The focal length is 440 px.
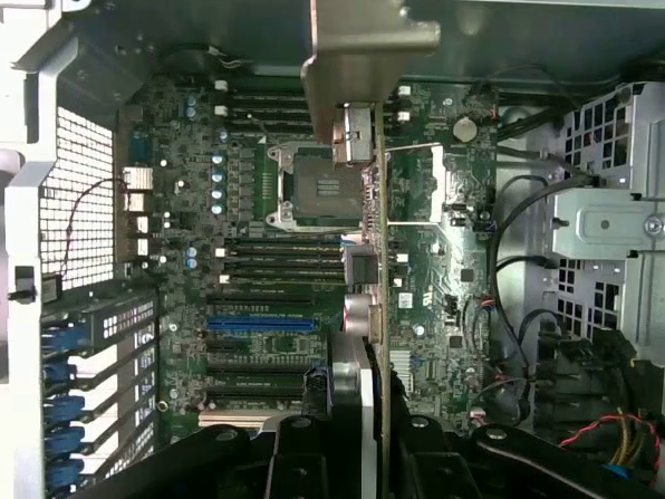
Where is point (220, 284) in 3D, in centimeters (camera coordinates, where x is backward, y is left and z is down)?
(-37.1, 9.5, 2.9)

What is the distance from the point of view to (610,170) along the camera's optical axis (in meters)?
0.317

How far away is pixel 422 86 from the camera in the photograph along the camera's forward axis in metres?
0.368

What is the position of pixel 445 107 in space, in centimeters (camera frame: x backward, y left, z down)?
(-37.0, -9.5, -11.9)

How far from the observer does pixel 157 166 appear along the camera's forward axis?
14.47 inches

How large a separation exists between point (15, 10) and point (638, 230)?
39.1 centimetres

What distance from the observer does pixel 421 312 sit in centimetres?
37.7

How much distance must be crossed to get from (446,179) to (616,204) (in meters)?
0.115

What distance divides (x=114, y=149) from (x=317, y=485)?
12.76 inches

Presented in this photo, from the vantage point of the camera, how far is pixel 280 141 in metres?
0.368

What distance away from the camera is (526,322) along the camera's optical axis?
0.364 m

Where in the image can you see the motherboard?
(258, 207)

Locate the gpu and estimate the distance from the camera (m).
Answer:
[370, 264], 0.127 m

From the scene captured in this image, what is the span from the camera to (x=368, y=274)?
0.128 meters

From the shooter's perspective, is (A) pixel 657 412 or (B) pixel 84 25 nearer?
(B) pixel 84 25

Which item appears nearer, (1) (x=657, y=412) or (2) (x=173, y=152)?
(1) (x=657, y=412)

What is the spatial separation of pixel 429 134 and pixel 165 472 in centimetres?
33.9

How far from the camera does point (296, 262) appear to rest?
0.372 metres

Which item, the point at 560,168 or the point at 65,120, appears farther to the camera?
the point at 560,168
